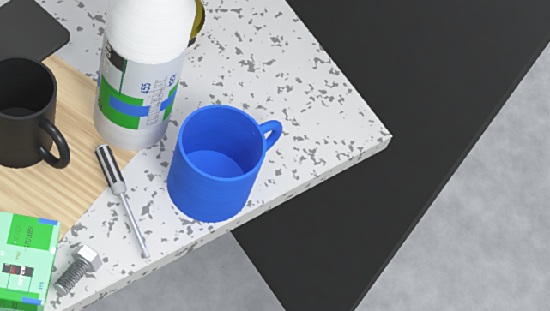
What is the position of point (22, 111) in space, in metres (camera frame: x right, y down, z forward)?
(-0.249, -0.043, 1.054)

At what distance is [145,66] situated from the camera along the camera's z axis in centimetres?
94.0

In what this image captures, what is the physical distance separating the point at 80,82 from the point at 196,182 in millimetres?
192

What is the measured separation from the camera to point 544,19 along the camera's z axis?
3.728ft

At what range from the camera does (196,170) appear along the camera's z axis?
0.97 m

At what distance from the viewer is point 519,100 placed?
2386 mm

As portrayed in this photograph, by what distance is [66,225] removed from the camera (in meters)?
1.01

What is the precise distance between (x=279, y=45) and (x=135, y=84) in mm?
251

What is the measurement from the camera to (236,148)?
1061 mm

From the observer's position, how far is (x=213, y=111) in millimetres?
1017

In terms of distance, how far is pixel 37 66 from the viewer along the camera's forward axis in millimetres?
991

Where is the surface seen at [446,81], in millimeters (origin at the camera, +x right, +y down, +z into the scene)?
(210, -90, 1318)

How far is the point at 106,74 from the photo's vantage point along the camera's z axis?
97.8cm

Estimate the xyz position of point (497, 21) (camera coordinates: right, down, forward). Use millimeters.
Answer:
(248, -149, 1198)
